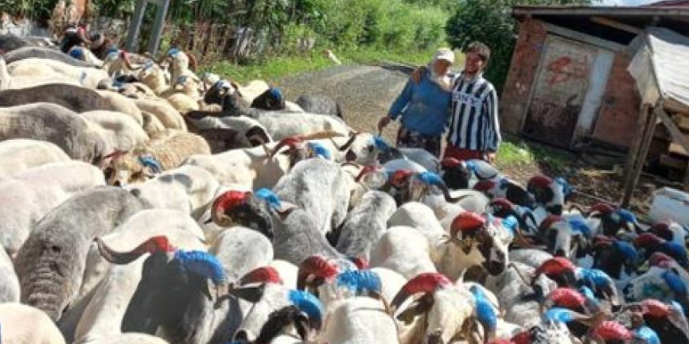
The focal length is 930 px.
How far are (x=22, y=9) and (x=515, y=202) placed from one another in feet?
31.5

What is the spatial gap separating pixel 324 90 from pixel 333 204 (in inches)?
557

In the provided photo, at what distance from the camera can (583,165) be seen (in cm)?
2048

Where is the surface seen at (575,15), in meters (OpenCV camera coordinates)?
(5.49, -3.73, 21.85)

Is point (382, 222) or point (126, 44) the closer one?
point (382, 222)

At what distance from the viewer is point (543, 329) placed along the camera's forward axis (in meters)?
5.22

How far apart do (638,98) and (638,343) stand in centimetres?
1857

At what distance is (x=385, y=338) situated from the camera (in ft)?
16.1

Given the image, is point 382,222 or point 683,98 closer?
point 382,222

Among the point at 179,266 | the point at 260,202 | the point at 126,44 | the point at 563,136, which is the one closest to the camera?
the point at 179,266

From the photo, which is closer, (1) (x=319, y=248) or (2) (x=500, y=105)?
(1) (x=319, y=248)

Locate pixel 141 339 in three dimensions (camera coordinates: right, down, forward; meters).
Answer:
(-0.90, 0.74, 4.14)

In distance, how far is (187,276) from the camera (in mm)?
4860

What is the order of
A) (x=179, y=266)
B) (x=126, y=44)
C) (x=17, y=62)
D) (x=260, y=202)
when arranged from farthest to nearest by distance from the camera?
1. (x=126, y=44)
2. (x=17, y=62)
3. (x=260, y=202)
4. (x=179, y=266)

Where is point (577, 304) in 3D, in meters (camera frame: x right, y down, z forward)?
(1.50, 0.85, 5.89)

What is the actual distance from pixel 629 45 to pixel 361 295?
46.8 feet

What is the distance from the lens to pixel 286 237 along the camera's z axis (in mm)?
6673

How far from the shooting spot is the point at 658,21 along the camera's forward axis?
1982cm

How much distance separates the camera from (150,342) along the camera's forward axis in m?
4.13

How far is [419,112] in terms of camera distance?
10121 mm

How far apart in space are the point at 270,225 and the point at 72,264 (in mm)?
1441

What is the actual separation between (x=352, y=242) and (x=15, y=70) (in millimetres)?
5132

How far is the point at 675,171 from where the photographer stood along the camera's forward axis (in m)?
20.0
